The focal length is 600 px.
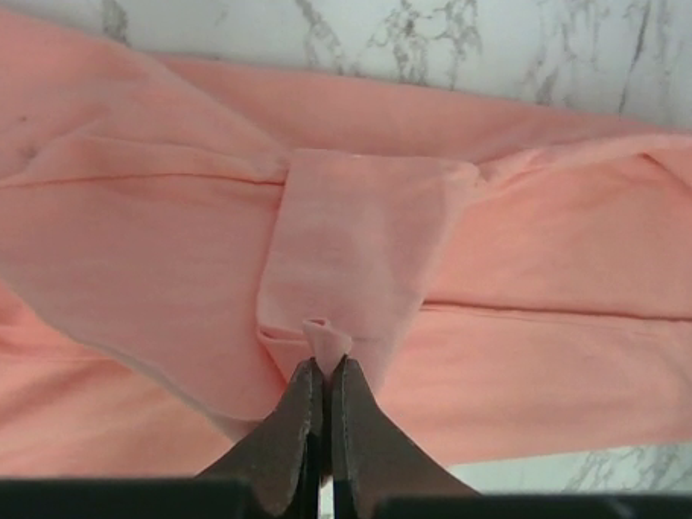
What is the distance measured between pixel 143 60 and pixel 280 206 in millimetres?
88

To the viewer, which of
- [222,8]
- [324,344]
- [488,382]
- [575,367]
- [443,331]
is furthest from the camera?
[575,367]

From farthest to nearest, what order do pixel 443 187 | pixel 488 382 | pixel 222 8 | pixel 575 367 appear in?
pixel 575 367, pixel 488 382, pixel 443 187, pixel 222 8

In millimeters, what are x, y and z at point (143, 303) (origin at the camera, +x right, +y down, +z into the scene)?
(-89, 20, 260)

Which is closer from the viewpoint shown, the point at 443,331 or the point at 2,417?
the point at 2,417

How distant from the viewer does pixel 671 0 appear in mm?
432

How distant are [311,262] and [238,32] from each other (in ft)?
0.384

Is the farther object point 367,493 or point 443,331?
point 443,331

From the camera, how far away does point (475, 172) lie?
34.4 cm

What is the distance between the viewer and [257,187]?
291mm

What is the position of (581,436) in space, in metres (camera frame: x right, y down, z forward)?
(0.190, 0.142, 0.473)

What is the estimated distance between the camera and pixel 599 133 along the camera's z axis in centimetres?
39.9

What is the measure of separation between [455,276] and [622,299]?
0.551 ft

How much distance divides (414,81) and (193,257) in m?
0.164

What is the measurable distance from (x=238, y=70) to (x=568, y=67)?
22.6cm

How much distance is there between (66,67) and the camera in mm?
253

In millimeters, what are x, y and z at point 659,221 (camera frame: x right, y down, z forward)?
(244, -29, 469)

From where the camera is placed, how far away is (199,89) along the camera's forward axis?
28.2cm

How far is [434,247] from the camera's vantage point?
0.320m

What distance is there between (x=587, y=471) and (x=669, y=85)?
30.8 centimetres

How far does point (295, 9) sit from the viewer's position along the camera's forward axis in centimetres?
30.7

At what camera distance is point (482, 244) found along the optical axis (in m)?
0.390

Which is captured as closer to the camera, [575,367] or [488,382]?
[488,382]
